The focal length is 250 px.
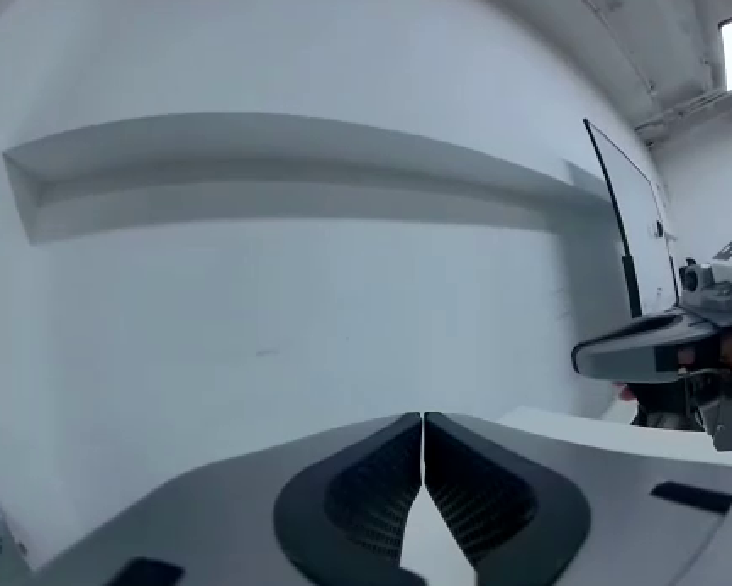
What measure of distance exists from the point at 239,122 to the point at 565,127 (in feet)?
4.434

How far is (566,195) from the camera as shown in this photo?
0.889 metres

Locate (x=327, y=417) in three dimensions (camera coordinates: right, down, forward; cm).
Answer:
(-9.0, 27.4, 54.5)

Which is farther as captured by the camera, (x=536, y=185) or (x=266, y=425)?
(x=536, y=185)

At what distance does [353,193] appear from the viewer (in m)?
0.638

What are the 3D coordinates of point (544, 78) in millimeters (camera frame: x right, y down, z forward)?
(899, -1164, 886)

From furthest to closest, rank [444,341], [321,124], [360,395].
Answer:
[444,341] → [360,395] → [321,124]

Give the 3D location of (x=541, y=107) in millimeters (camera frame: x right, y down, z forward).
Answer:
(736, -830, 790)

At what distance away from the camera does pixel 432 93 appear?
1.847 feet

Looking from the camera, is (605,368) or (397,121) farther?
(397,121)

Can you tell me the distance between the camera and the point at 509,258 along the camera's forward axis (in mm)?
796

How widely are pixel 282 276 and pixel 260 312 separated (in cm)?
8.8

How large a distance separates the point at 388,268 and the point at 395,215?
151mm

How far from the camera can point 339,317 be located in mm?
587

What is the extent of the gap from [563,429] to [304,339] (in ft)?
2.034

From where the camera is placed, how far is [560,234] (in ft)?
3.087

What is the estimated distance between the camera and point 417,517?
1.134ft

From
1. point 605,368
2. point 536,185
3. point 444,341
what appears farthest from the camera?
point 536,185

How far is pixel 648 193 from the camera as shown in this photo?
935 millimetres

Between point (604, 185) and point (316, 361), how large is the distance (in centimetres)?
159.8

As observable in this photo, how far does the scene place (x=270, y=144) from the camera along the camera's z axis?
20.29 inches

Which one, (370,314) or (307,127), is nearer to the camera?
(307,127)

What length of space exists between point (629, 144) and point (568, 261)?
2217mm
